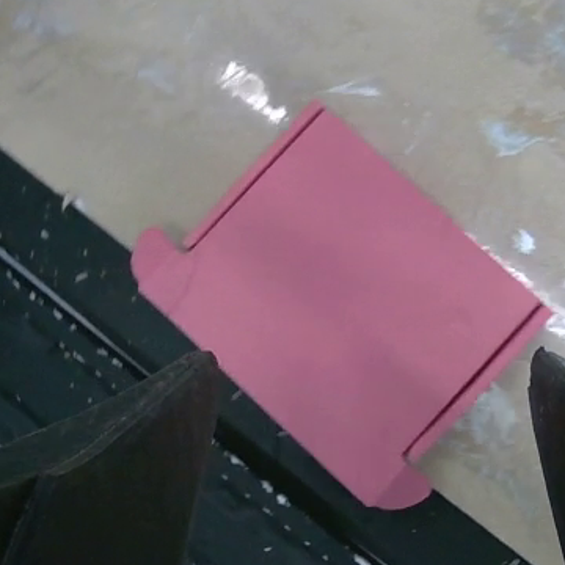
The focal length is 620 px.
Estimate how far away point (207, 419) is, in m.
0.14
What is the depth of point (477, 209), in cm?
27.0
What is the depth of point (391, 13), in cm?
28.1
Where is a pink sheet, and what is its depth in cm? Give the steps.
Pixel: (335, 289)
Opposite edges: (227, 194), (462, 412)
Size in pixels = √((462 − 227)² + (412 − 194)²) = 321 px
True size ≈ 12.6 cm
Depth = focal length × true size / size in pixels = 620 × 12.6 / 321 = 24.3 cm
